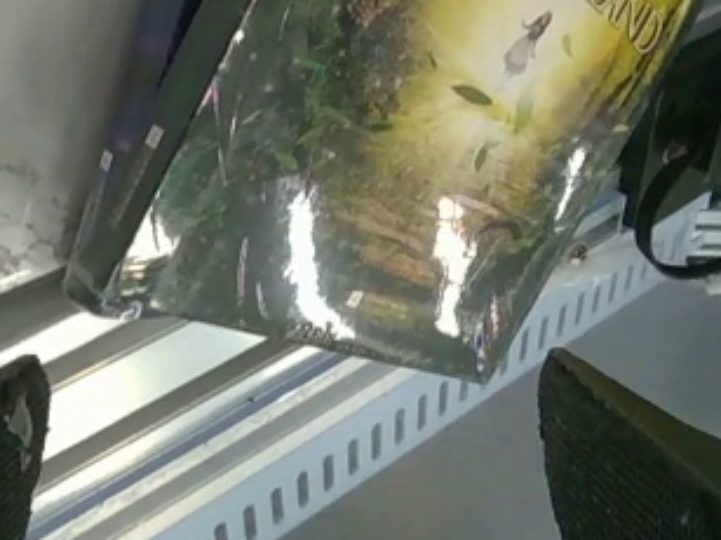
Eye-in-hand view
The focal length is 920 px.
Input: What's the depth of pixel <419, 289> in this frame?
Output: About 23.8 centimetres
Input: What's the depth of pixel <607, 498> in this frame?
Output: About 11.4 centimetres
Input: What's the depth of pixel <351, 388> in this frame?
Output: About 30.2 centimetres
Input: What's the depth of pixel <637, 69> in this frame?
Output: About 25.9 centimetres
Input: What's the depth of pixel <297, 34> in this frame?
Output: About 17.4 centimetres
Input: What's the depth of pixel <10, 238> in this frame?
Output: About 19.5 centimetres
